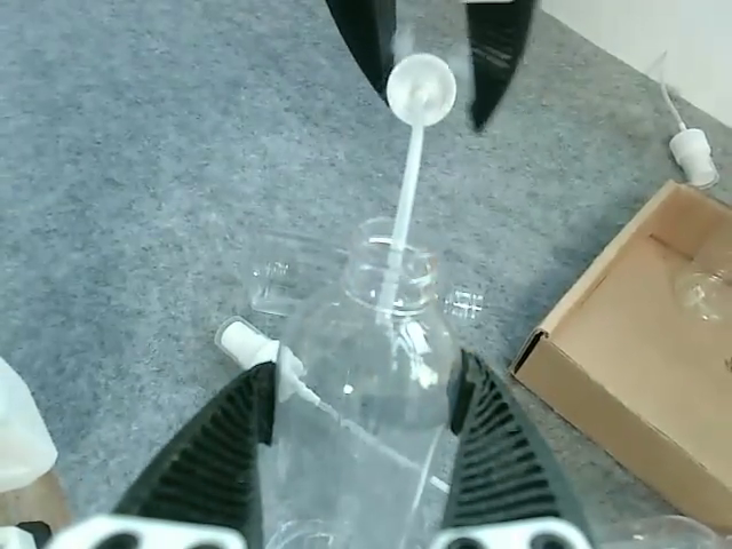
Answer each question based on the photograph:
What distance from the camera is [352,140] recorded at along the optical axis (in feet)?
1.16

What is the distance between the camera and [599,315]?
0.28m

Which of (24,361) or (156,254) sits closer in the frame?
(24,361)

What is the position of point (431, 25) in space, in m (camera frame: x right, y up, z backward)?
(0.047, 0.222, -0.461)

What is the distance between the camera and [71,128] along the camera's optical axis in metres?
0.33

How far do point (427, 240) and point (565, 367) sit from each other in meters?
0.11

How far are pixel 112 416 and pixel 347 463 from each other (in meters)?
0.13

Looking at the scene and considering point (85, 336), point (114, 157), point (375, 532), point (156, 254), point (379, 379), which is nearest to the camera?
point (379, 379)

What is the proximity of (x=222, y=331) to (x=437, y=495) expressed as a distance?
135 millimetres

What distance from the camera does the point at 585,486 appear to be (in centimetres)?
22.5

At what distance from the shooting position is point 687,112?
42.0 centimetres

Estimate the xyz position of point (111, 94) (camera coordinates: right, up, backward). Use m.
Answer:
(-0.184, 0.124, -0.356)

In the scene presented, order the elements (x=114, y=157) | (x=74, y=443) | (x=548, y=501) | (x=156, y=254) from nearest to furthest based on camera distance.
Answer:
1. (x=548, y=501)
2. (x=74, y=443)
3. (x=156, y=254)
4. (x=114, y=157)

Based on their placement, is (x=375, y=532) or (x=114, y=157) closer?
(x=375, y=532)

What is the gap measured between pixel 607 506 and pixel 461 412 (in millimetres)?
145

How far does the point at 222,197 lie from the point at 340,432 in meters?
0.20

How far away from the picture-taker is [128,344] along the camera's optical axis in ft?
0.80

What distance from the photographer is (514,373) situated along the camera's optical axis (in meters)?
0.25

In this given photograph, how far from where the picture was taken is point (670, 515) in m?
0.22

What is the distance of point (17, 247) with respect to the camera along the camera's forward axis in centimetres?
27.2

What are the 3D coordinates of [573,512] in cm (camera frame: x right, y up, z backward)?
(3.0, -3.7, -8.0)

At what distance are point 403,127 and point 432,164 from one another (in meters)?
0.04

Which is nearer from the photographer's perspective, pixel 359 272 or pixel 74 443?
pixel 359 272
